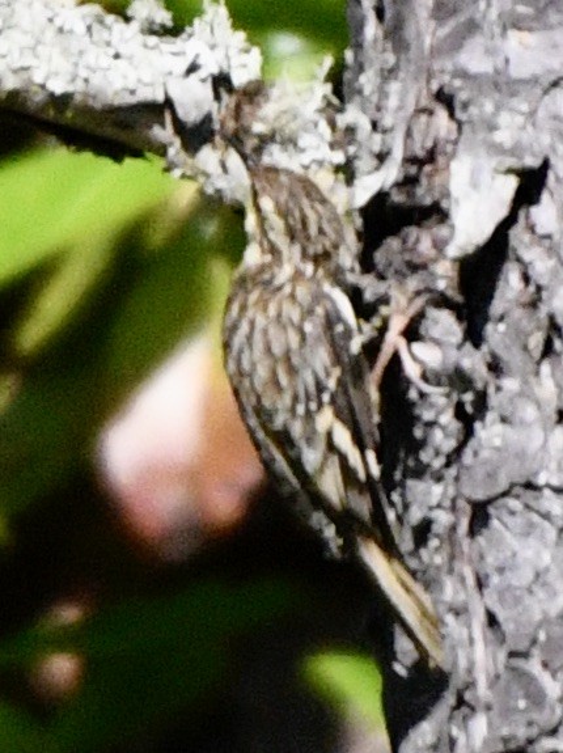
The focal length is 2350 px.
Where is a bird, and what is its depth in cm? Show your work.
Pixel: (317, 381)
Endpoints: (254, 165), (431, 664)
Size in the image = √((431 - 254)² + (664 - 165)²) = 529 px
Real size ≈ 12.0 cm
Distance = focal length · real size / size in the image = 2350 · 12.0 / 529 = 53.3 cm
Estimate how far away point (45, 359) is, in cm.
60.3
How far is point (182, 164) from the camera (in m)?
0.53
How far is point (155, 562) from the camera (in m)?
0.61
